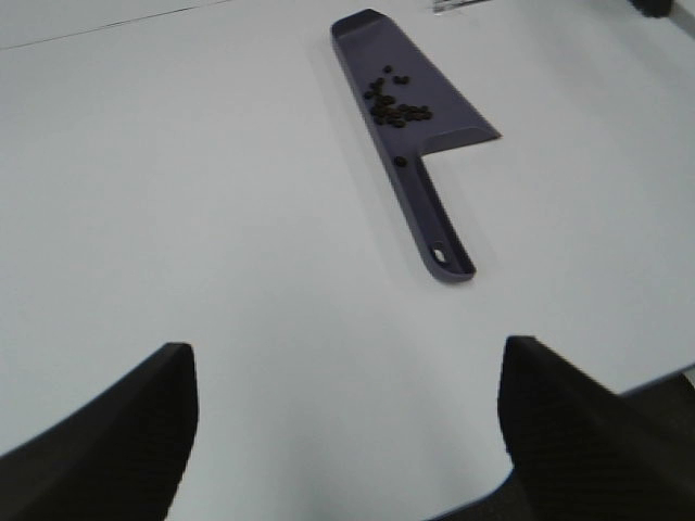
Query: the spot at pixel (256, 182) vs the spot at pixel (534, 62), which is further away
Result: The spot at pixel (534, 62).
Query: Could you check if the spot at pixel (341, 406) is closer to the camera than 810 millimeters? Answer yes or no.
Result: Yes.
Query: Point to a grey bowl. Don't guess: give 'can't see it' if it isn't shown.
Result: can't see it
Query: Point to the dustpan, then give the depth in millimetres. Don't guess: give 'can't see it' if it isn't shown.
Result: (418, 107), 517 millimeters
